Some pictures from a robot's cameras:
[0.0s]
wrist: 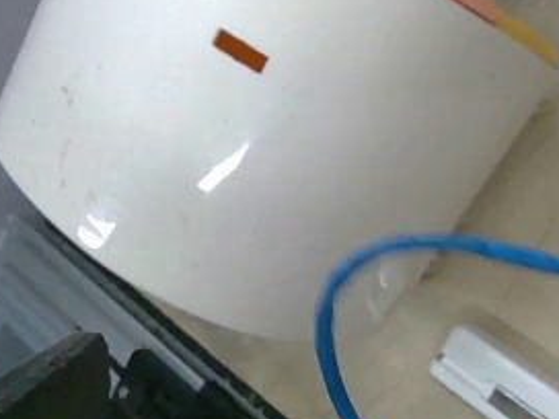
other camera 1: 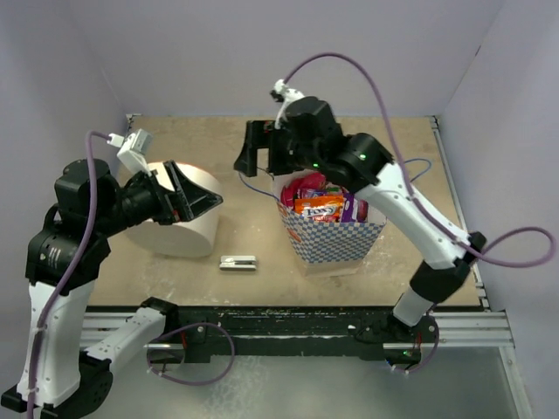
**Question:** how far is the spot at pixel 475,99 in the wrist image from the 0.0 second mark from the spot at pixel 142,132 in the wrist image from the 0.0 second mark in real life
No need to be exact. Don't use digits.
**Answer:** Fourteen centimetres.

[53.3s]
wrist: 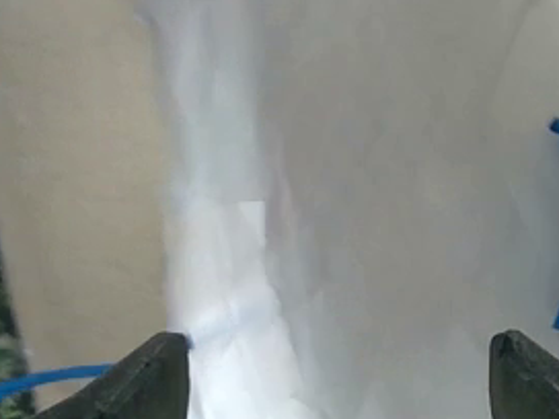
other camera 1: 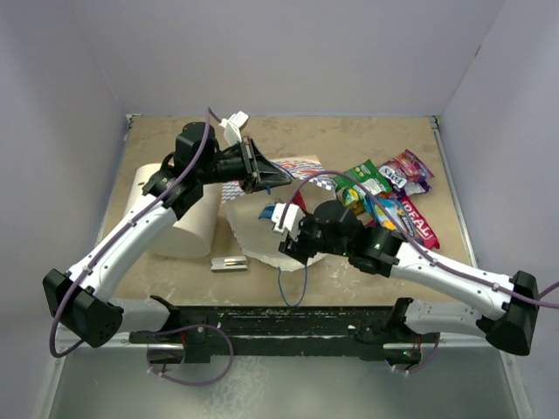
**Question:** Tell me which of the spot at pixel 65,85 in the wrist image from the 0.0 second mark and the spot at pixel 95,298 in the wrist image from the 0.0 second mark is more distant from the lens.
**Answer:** The spot at pixel 95,298 in the wrist image from the 0.0 second mark.

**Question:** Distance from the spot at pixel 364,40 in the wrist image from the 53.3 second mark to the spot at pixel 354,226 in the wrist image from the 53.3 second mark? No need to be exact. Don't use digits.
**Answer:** Nine centimetres.

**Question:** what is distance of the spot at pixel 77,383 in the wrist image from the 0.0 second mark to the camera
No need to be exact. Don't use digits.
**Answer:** Thirteen centimetres.

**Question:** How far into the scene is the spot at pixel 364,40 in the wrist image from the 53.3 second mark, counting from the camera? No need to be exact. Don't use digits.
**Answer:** Thirty-nine centimetres.

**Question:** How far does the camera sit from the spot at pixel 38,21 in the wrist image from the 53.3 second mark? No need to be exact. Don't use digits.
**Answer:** Thirty-nine centimetres.

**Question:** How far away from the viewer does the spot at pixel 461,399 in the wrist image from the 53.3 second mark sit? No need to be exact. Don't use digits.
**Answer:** Thirty-six centimetres.

